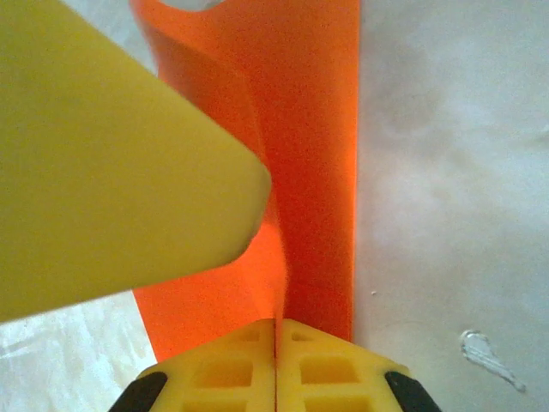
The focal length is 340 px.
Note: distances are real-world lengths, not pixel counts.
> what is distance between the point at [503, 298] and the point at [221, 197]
61 millimeters.
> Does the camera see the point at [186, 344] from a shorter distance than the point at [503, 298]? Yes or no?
No.
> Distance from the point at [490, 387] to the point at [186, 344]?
93 millimeters.
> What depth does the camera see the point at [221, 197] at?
42 millimeters.
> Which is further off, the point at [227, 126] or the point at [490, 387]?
The point at [227, 126].
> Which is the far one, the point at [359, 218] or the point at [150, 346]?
The point at [150, 346].
